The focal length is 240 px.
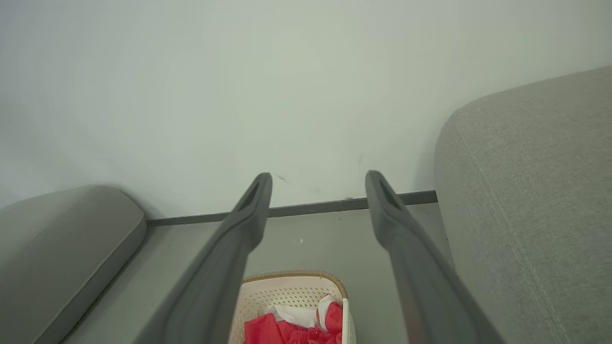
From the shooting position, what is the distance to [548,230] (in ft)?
0.642

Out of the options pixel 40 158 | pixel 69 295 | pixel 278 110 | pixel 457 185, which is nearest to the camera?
pixel 457 185

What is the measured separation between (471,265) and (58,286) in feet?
3.555

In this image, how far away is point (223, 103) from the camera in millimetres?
599

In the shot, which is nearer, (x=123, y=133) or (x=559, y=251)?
(x=559, y=251)

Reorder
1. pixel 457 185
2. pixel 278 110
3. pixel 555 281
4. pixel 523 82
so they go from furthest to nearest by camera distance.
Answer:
pixel 278 110
pixel 523 82
pixel 457 185
pixel 555 281

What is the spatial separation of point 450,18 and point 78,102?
100.1 centimetres

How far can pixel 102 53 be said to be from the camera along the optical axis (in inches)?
22.30

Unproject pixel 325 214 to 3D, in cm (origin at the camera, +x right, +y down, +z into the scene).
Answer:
(6.4, 14.4, 78.0)

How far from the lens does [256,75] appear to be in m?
0.527

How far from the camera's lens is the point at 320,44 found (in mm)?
454

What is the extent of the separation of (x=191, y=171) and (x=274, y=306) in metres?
0.523

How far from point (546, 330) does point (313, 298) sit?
414 millimetres

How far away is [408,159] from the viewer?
1.905 ft

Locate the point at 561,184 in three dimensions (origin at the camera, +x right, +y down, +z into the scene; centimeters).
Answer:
(23.7, 1.2, 21.0)

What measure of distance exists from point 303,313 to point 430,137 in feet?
1.570

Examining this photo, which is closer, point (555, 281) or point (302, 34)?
point (555, 281)

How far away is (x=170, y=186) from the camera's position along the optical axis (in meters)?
0.891

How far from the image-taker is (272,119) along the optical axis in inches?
23.43

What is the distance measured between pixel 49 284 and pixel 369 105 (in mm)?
1057

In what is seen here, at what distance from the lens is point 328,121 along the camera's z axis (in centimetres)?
56.2

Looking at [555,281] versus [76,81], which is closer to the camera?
[555,281]

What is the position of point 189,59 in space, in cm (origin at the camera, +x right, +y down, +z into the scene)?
(-26.7, -25.8, 53.6)
